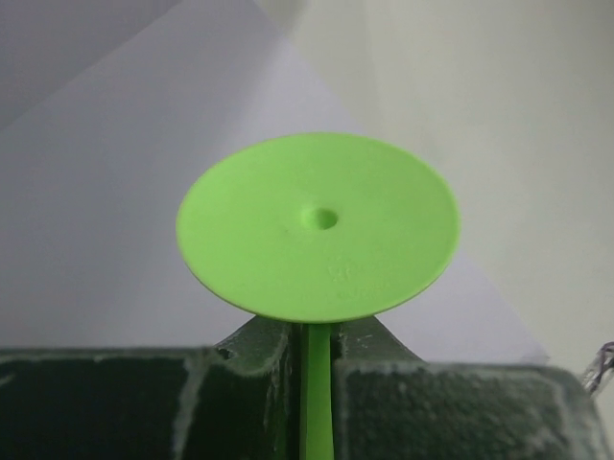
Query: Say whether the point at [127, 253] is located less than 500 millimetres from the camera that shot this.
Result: No
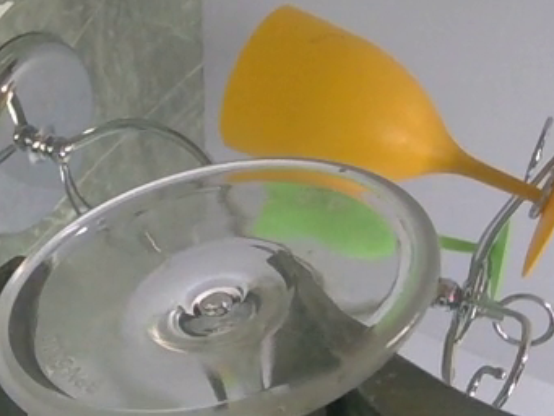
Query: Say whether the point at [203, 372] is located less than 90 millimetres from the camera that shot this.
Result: No
